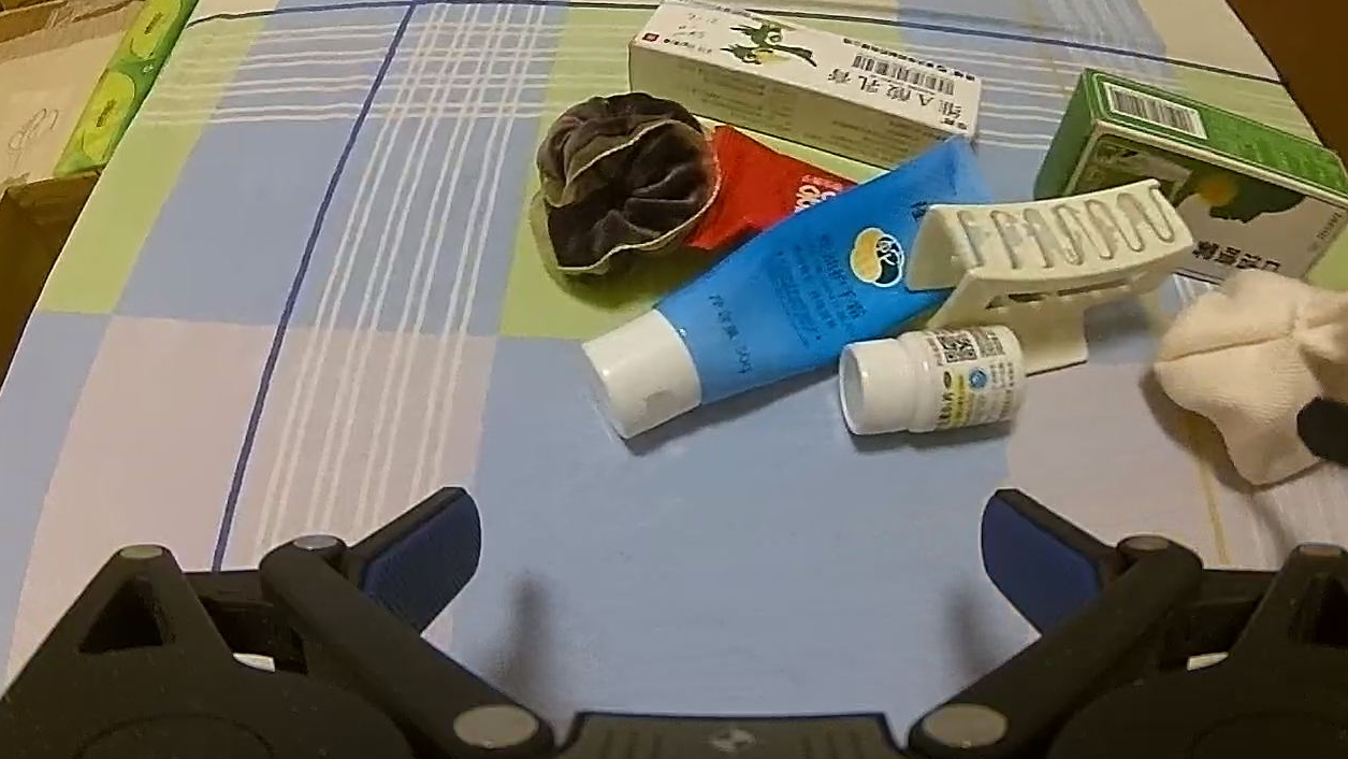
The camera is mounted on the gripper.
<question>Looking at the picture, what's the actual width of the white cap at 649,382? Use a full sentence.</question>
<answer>The white cap at 649,382 is approximately 24 mm in width.</answer>
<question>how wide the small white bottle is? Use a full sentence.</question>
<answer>The true width of the small white bottle is 26 mm.</answer>
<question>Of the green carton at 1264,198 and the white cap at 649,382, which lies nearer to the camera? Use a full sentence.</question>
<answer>Of the two, the green carton at 1264,198 and the white cap at 649,382, the one nearest the camera is the white cap.</answer>
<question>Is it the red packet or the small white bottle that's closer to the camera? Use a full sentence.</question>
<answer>Checking the red packet against the small white bottle, the one with less depth is the small white bottle.</answer>
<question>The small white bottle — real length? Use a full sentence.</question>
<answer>Taking its longest dimension, the small white bottle measures about 50 mm.</answer>
